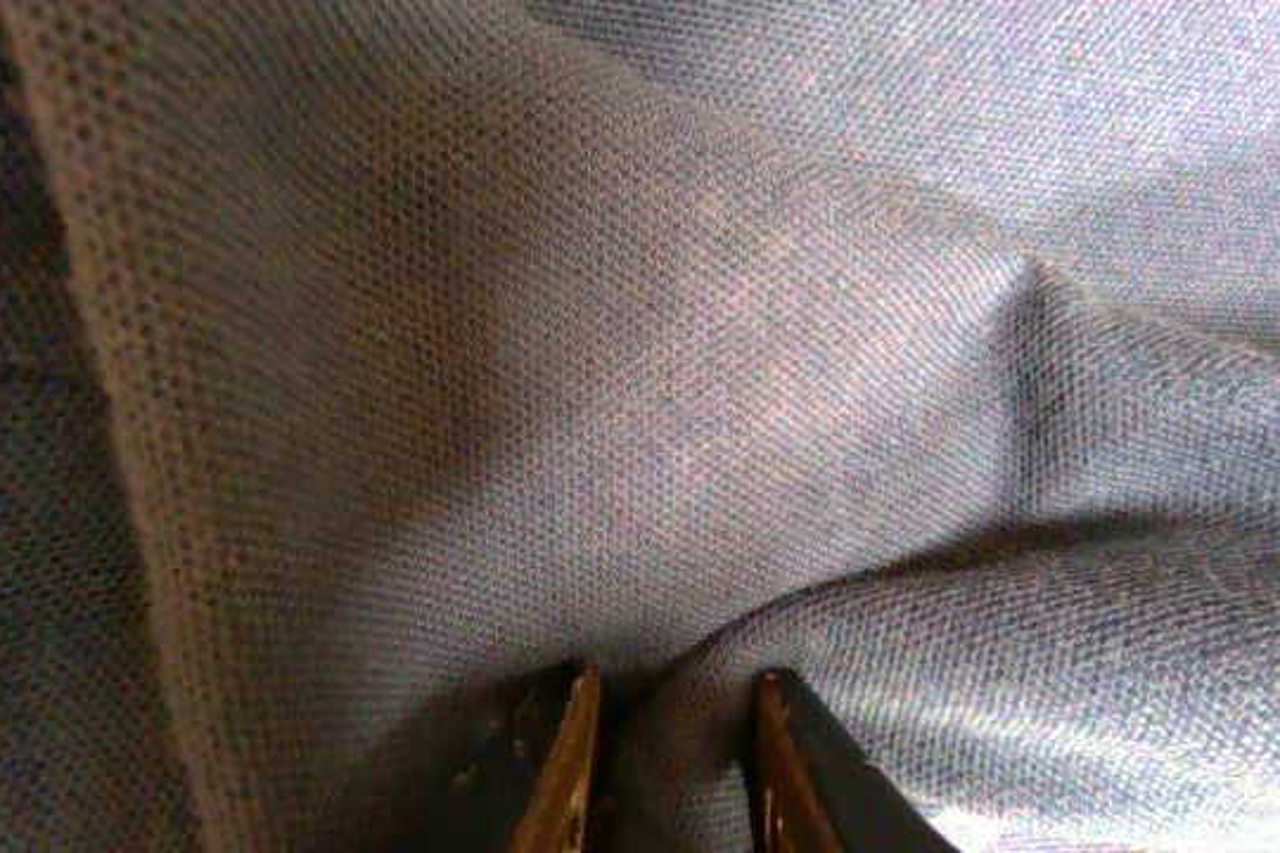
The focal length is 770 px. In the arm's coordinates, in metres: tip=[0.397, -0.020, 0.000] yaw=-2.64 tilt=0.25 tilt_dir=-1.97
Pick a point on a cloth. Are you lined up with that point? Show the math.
Cloth: pixel (700, 342)
Going straight down, the gripper lands at: (670, 700)
Gap right in the image ~ 0.003 m
Gap up in the image ~ 0.045 m
Image right, in the arm's axes = (cos(yaw), sin(yaw)) = (cos(-2.64), sin(-2.64)) = (-0.877, -0.481)
Image up, in the arm's axes = (-sin(yaw), cos(yaw)) = (0.481, -0.877)
Move = gap right * image right + gap up * image up = 0.003 * (-0.877, -0.481) + 0.045 * (0.481, -0.877) = (0.019, -0.041) m
New position = tip + move = (0.397, -0.020) + (0.019, -0.041) = (0.416, -0.061) m
Length of the move = sqrt(0.019**2 + (-0.041)**2) = 0.045 m
Lined up (within 0.02 m)? 0.045 >= 0.02, so no
